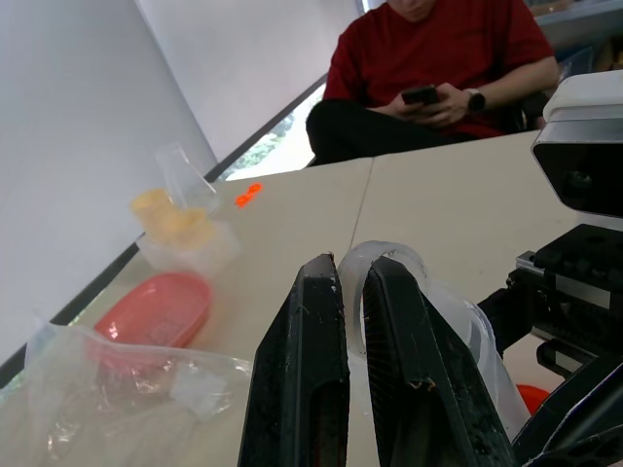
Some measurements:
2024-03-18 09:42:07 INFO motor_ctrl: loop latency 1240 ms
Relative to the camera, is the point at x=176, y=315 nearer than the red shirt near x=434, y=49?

yes

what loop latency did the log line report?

it reported a loop latency of 1240 ms.

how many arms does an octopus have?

an octopus has eight arms.

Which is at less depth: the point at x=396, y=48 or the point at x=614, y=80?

the point at x=614, y=80

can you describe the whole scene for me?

a black two-fingered gripper is reaching over a pale tabletop, with a translucent white item right by its fingertips. on the left there's a red oval dish, a clear plastic bag and some blurry yellow and clear items, plus a small orange piece further back. behind the table, someone in a red shirt is sitting and holding a phone, next to a window with a blind.

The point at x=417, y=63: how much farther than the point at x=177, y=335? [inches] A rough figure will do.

23 inches

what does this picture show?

a robot gripper over a light-coloured table with a few plastic items on it, while a person sits in the background looking at a phone.

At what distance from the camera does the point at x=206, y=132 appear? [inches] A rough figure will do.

40 inches

